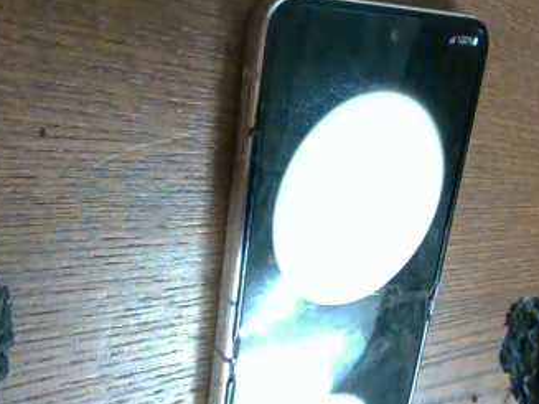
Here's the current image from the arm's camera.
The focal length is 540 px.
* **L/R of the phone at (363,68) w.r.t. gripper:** right
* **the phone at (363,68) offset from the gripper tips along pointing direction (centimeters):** 4.6
